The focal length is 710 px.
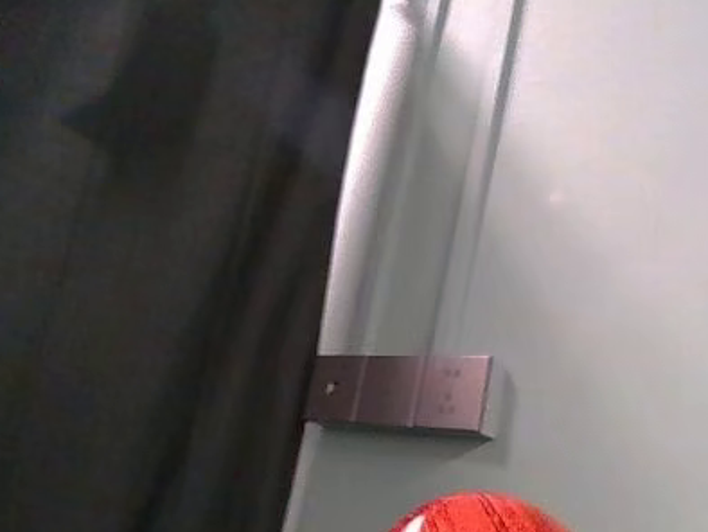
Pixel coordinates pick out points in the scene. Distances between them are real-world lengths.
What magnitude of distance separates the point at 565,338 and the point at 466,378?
0.377ft

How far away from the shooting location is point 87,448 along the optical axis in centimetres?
78.5

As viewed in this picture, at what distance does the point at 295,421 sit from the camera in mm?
886

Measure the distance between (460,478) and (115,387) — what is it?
39.7 cm

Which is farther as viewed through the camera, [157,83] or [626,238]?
[157,83]

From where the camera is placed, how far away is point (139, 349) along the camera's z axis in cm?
83.4

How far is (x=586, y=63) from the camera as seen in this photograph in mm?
861

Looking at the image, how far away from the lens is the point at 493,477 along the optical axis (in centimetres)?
72.9

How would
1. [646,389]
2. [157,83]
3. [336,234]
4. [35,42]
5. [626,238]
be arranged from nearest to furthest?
[646,389] < [626,238] < [35,42] < [157,83] < [336,234]

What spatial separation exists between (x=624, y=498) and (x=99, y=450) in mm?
557

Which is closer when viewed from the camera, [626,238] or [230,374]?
[626,238]

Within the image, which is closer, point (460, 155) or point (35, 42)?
point (35, 42)

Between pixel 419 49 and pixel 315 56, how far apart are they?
0.510ft

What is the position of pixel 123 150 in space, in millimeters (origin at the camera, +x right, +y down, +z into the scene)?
(-265, -133, 871)

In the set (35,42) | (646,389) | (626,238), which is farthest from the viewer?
(35,42)

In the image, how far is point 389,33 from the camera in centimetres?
113.0

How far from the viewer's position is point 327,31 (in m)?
1.077

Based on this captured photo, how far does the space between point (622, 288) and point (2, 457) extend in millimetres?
660

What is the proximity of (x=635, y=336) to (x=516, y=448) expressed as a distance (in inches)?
6.70

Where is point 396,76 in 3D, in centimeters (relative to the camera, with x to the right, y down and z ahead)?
(6.6, -28.2, 108.6)

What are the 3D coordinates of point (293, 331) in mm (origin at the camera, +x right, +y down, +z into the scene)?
(-75, 85, 920)

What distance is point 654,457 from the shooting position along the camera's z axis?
630 millimetres

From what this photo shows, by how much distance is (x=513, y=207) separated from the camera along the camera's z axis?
2.794 feet
